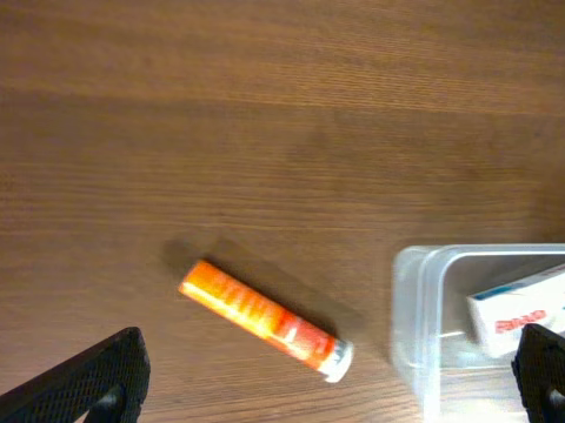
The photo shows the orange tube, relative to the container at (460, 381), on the left.
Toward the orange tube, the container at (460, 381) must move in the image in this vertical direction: up.
